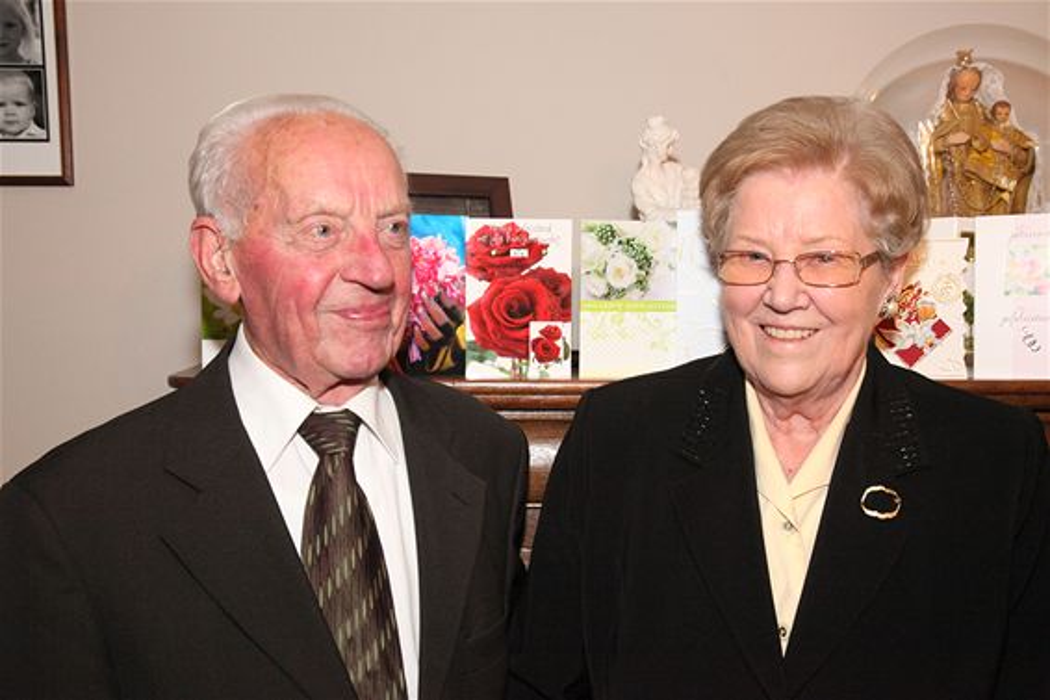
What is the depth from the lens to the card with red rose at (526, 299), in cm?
239.6
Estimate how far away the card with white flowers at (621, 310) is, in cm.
241.2
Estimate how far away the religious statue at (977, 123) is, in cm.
260.5
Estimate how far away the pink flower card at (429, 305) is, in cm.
239.8
